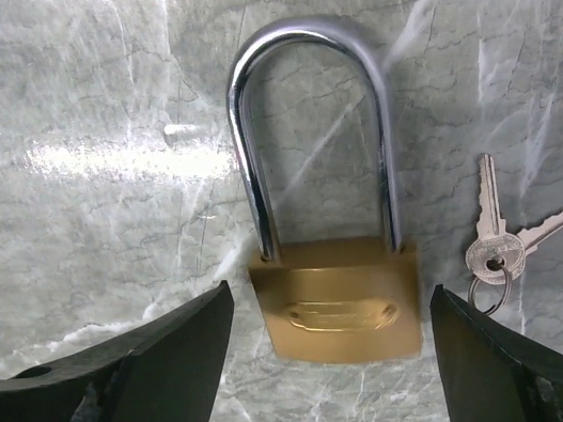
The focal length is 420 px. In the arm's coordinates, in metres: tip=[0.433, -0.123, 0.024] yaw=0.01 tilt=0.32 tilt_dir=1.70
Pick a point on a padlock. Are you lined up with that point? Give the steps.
Padlock: at (338, 298)
Where the gripper would land: (329, 295)
Gap right in the image ≈ 0.003 m
Gap up in the image ≈ 0.005 m
Image right, in the arm's axes = (cos(yaw), sin(yaw)) = (cos(0.01), sin(0.01)) = (1.000, 0.010)
Image up, in the arm's axes = (-sin(yaw), cos(yaw)) = (-0.010, 1.000)
Move = gap right × image right + gap up × image up = 0.003 × (1.000, 0.010) + 0.005 × (-0.010, 1.000) = (0.003, 0.005) m
Goal = tip + move = (0.433, -0.123) + (0.003, 0.005) = (0.436, -0.118) m
Length of the move = √(0.003² + 0.005²) = 0.006 m
Lined up (within 0.02 m)? 0.006 < 0.02, so yes
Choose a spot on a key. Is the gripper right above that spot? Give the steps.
Key: at (534, 235)
Where the gripper would land: (329, 295)
Gap right in the image ≈ 0.069 m
Gap up in the image ≈ 0.022 m
Image right, in the arm's axes = (cos(yaw), sin(yaw)) = (cos(0.01), sin(0.01)) = (1.000, 0.010)
Image up, in the arm's axes = (-sin(yaw), cos(yaw)) = (-0.010, 1.000)
Move = gap right × image right + gap up × image up = 0.069 × (1.000, 0.010) + 0.022 × (-0.010, 1.000) = (0.069, 0.023) m
Goal = tip + move = (0.433, -0.123) + (0.069, 0.023) = (0.502, -0.100) m
Length of the move = √(0.069² + 0.023²) = 0.073 m
Lined up (within 0.02 m)? 0.073 ≥ 0.02, so no
